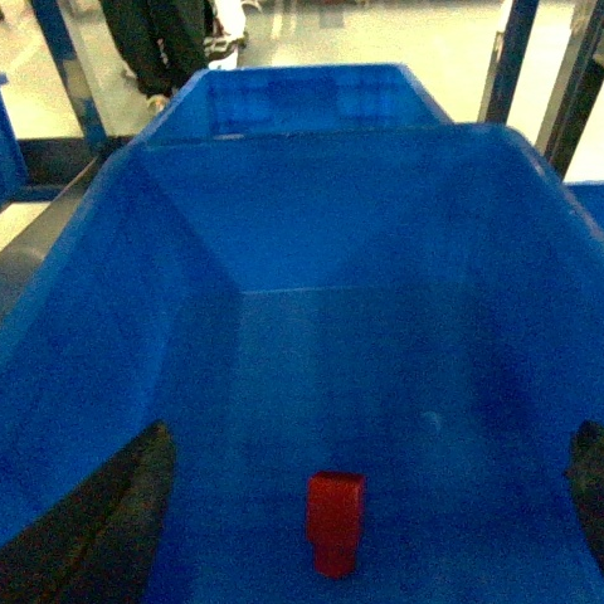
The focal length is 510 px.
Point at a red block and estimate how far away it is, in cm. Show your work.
Location: (336, 521)
Edges: (306, 523), (361, 527)
Apparent size = sqrt((361 - 306)**2 + (527 - 523)**2) = 55 px
True size ~ 3.1 cm
Depth = focal length * true size / apparent size = 510 * 3.1 / 55 = 28.7 cm
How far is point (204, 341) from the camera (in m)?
0.473
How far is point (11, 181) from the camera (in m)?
0.840
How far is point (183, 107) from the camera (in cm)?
66.0
